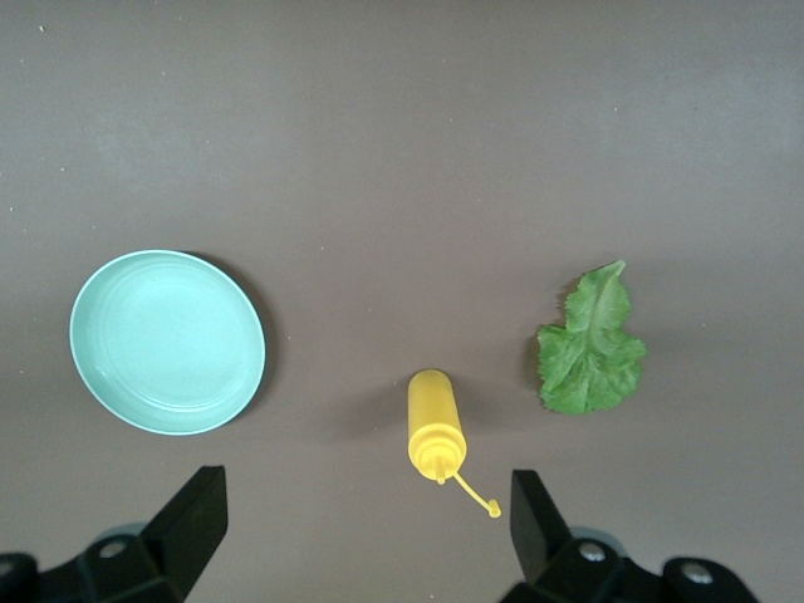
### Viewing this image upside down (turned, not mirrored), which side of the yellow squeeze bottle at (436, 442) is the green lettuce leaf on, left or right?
Left

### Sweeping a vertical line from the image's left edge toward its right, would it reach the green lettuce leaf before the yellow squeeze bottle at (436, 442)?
No

